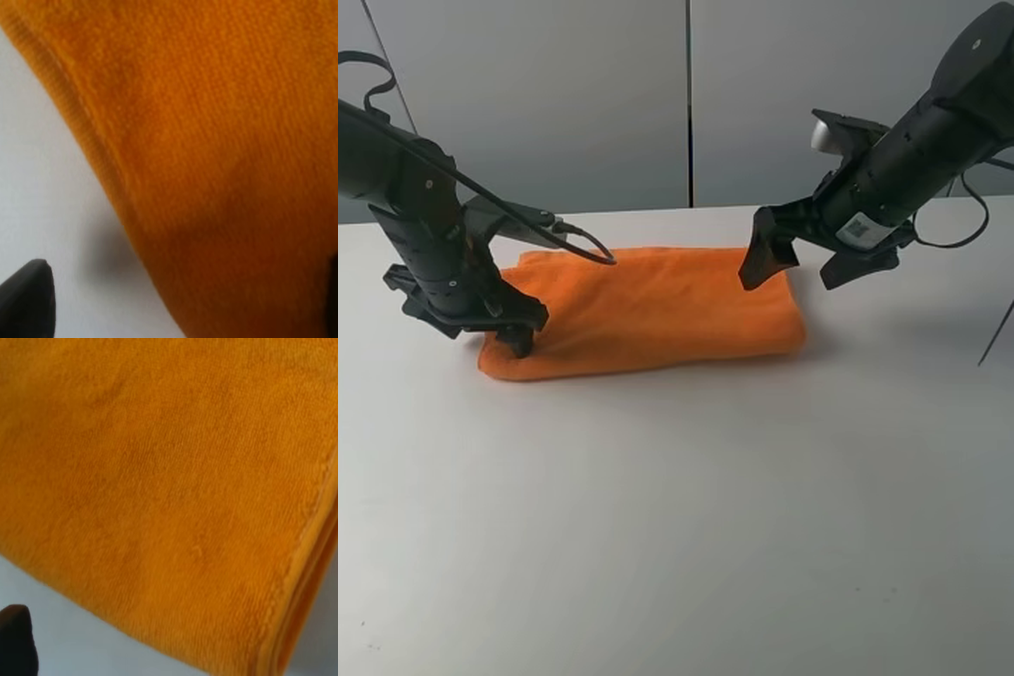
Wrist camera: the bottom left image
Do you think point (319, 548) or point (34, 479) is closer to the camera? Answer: point (319, 548)
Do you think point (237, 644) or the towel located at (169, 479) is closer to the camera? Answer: point (237, 644)
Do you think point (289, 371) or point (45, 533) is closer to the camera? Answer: point (289, 371)
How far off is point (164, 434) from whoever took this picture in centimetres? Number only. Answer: 20.2
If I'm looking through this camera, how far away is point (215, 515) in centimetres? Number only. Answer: 18.4
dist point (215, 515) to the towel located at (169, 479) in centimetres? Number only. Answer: 3.0
